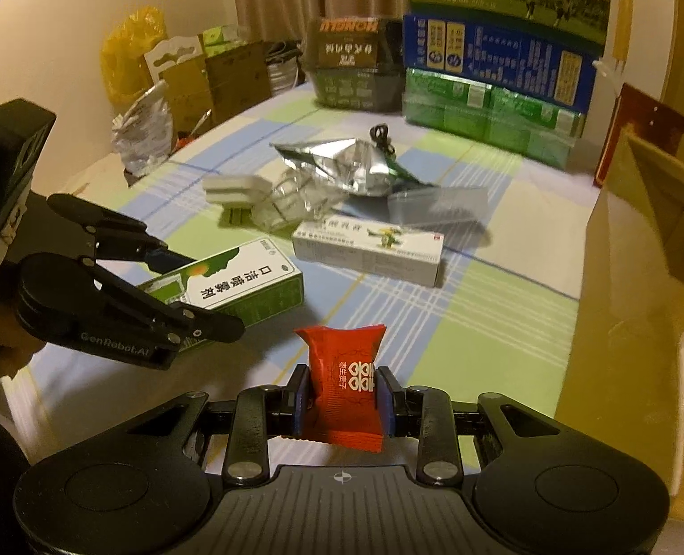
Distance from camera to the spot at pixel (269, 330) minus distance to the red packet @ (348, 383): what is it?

Compared with the red packet @ (348, 383), the spot at pixel (269, 330) is farther from the lens by 11.4cm.

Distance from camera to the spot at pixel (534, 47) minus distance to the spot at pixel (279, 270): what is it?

Compared with the spot at pixel (279, 270), the spot at pixel (534, 47) is farther from the lens by 8.3cm.

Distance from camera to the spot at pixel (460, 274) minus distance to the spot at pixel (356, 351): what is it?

Compared with the spot at pixel (356, 351), the spot at pixel (460, 274) is farther from the lens by 13.3cm.

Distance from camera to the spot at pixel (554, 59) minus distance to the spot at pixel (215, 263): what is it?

Compared with the spot at pixel (215, 263), the spot at pixel (554, 59) is farther from the lens by 7.5cm.

